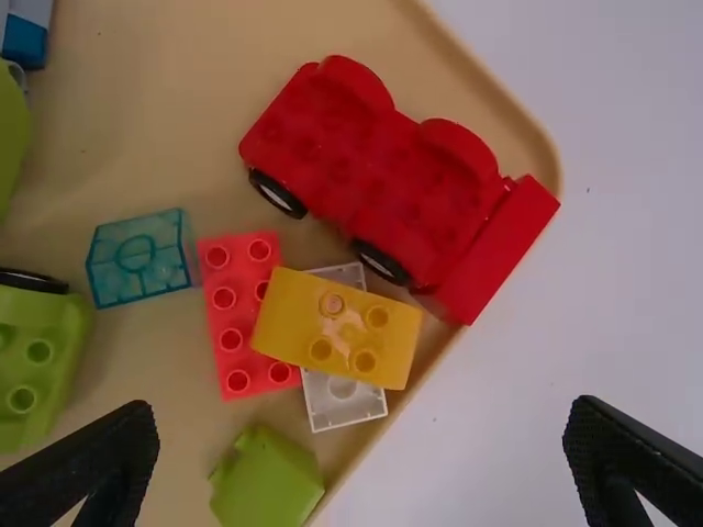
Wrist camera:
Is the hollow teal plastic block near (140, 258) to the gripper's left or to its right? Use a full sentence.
To bring the tool in line with the hollow teal plastic block near (140, 258), nudge it left.
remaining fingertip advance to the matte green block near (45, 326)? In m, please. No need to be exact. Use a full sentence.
The fingertips would draw even with the matte green block near (45, 326) after a forward move of 0.05 metres.
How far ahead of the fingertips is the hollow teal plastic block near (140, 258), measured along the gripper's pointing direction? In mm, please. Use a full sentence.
Looking down the gripper's axis, the fingertips are behind the hollow teal plastic block near (140, 258) by 64 millimetres.
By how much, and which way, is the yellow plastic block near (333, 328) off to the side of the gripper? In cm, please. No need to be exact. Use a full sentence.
The left/right gap between the gripper fingers and the yellow plastic block near (333, 328) measures 1 centimetre left.
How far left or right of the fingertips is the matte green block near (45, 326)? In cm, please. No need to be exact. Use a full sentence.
For the fingers to line up with the matte green block near (45, 326), the hand should shift 11 centimetres left.
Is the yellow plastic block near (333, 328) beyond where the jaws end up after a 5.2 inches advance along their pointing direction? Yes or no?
No
